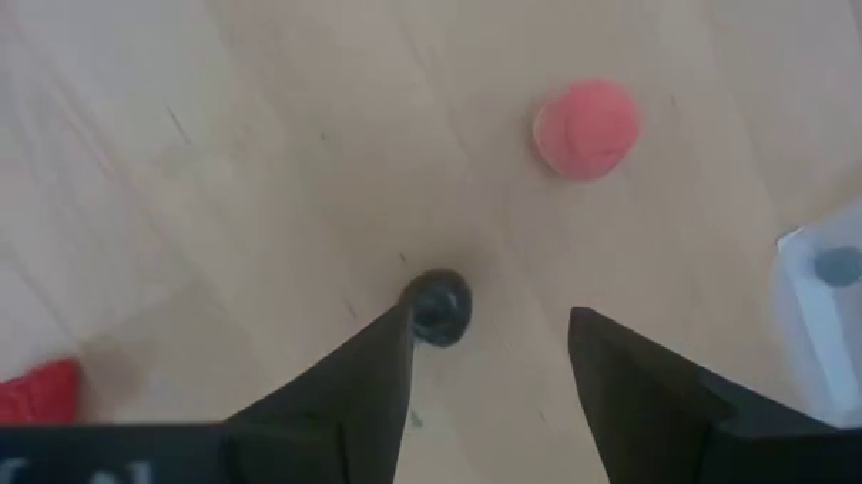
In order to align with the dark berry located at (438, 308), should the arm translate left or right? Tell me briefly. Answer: Relative to the gripper, the dark berry located at (438, 308) is on the left.
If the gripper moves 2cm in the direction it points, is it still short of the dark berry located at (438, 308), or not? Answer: yes
